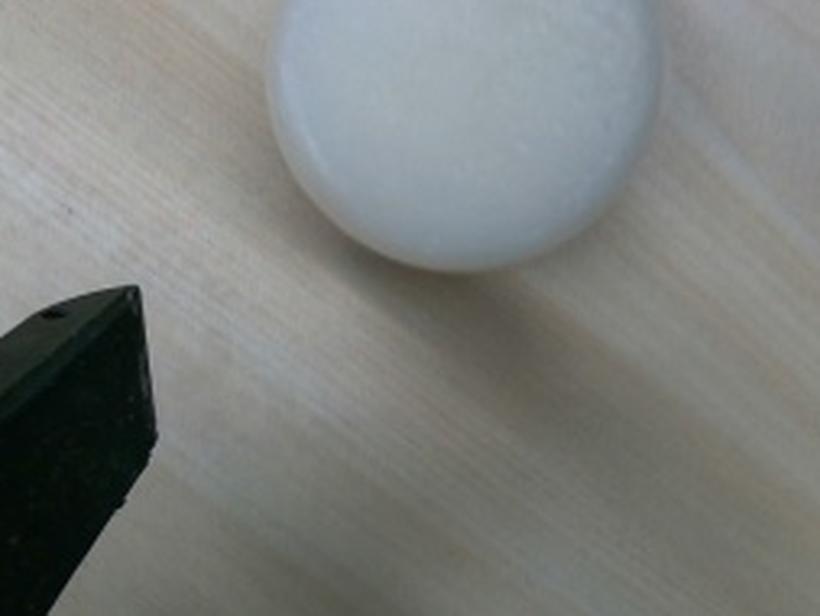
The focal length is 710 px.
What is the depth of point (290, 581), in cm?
16.0
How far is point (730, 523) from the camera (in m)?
0.159
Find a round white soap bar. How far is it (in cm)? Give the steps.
Position in the image: (468, 59)
Edge pixels: (270, 74), (659, 74)
Size in pixels = 659 - 270 = 389 px
Actual size ≈ 6.2 cm
Distance from the camera = focal length · actual size / size in pixels = 710 · 6.2 / 389 = 11.3 cm
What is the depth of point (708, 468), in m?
0.157
